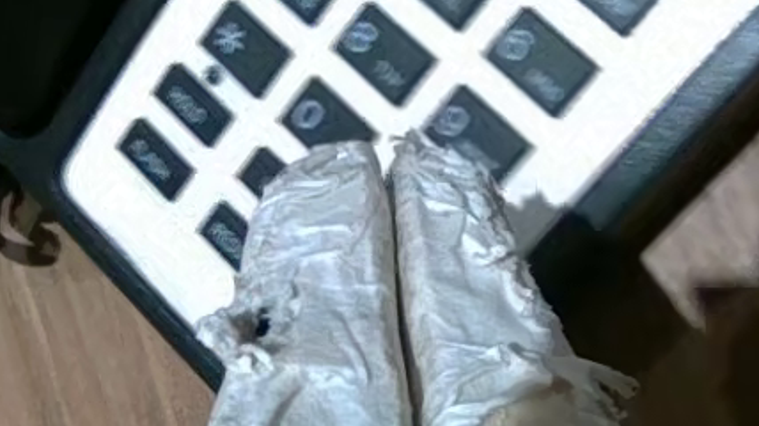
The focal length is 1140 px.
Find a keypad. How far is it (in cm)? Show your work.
Location: (378, 47)
Opposite edges: (350, 23), (415, 84)
Apparent size = sqrt((415 - 350)^2 + (84 - 23)^2) = 89 px
True size ≈ 1.5 cm
Distance from the camera = focal length * true size / apparent size = 1140 * 1.5 / 89 = 19.2 cm
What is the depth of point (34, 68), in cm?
21.0
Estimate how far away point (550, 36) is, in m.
0.17
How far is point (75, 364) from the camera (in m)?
0.25
